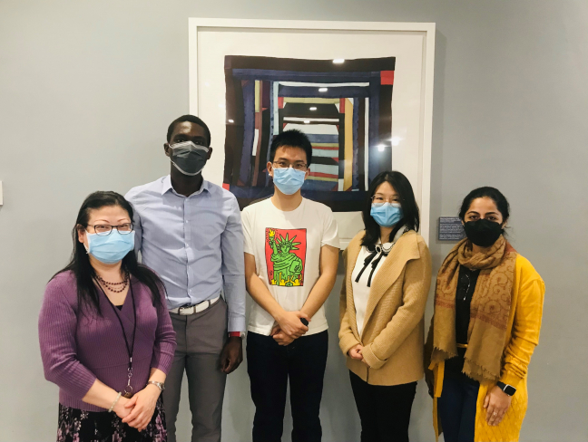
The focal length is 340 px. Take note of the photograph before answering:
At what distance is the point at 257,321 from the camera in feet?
5.07

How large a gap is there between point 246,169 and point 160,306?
35.5 inches

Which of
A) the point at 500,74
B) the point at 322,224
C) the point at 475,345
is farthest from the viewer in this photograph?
the point at 500,74

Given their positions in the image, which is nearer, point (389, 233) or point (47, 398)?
point (389, 233)

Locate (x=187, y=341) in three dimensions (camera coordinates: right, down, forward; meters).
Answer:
(-0.44, 0.50, 1.39)

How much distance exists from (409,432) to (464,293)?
1.08 m

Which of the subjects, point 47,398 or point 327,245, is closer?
point 327,245

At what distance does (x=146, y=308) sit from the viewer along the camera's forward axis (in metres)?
1.18

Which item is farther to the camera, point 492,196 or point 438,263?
point 438,263

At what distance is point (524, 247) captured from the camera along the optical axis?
1.99 meters

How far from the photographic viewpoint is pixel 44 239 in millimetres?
1854

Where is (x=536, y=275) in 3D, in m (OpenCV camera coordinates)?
(0.97, 0.22, 1.35)

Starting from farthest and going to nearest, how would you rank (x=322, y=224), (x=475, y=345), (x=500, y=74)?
(x=500, y=74), (x=322, y=224), (x=475, y=345)

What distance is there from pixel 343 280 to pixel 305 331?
39cm

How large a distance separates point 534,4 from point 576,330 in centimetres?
190

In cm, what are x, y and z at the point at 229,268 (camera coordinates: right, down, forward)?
(-29, 21, 149)

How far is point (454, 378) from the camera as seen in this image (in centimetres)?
144

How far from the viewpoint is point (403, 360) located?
4.74 feet

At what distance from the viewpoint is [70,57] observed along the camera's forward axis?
1814 mm

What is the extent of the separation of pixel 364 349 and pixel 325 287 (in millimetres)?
308

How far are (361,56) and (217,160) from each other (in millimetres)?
989

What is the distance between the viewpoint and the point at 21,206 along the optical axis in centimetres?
184

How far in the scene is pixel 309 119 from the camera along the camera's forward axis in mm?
1877
